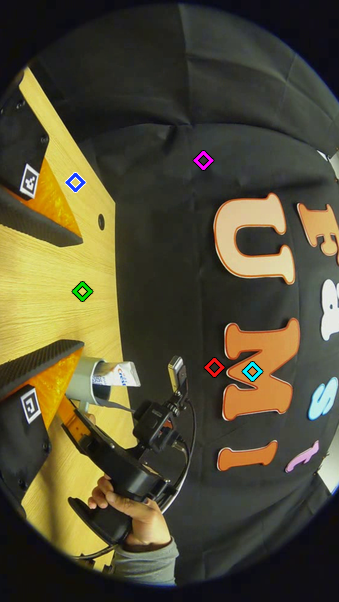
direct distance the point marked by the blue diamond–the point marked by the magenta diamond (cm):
46.5
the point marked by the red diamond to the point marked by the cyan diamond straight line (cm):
15.5
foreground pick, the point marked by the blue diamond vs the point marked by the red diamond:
point marked by the blue diamond
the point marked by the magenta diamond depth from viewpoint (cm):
51.9
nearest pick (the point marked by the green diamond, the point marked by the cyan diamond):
point marked by the green diamond
